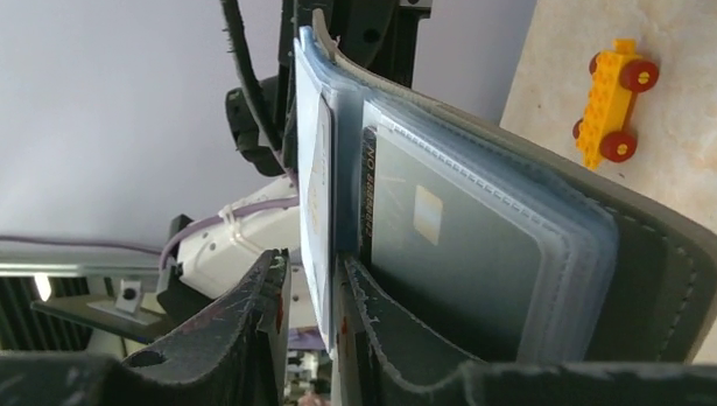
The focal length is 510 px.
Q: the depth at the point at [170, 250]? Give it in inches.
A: About 18.9 in
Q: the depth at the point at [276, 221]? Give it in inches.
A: About 16.3 in
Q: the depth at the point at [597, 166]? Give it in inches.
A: About 20.4 in
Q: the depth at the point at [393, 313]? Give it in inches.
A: About 3.8 in
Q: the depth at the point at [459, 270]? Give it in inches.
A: About 4.3 in
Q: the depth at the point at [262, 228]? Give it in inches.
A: About 16.5 in
